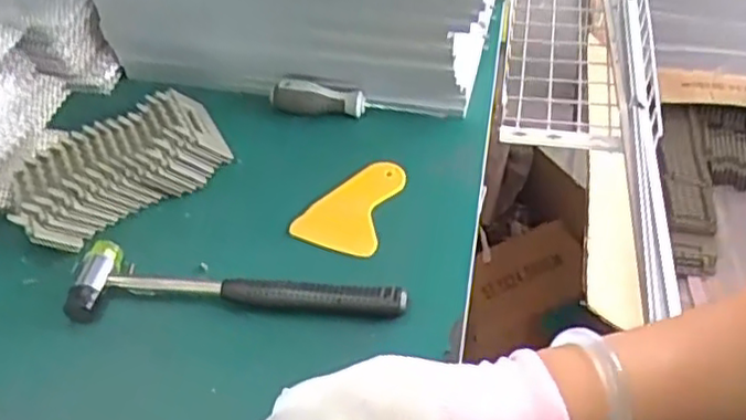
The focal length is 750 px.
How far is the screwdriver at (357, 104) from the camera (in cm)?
67.8
